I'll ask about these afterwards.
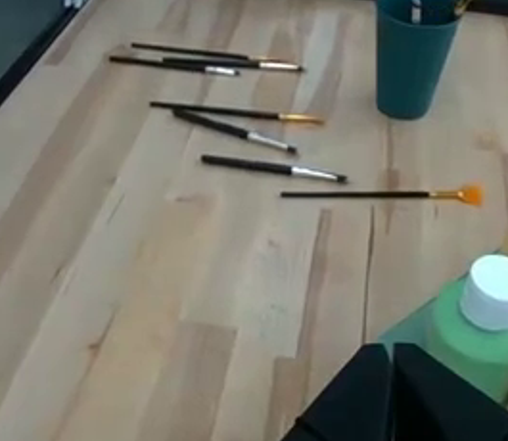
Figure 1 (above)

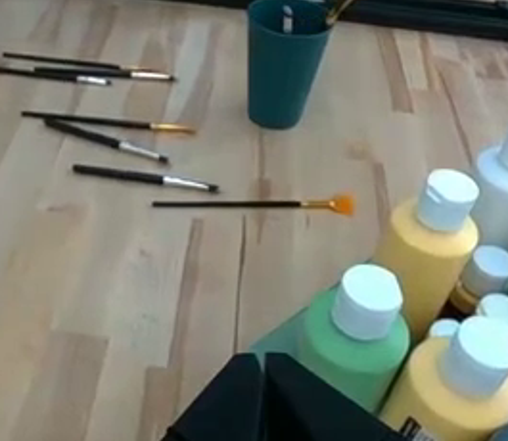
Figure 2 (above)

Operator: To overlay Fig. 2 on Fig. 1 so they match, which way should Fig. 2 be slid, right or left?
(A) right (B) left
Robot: (A)
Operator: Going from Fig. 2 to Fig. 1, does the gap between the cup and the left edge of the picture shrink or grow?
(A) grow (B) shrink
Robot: (A)
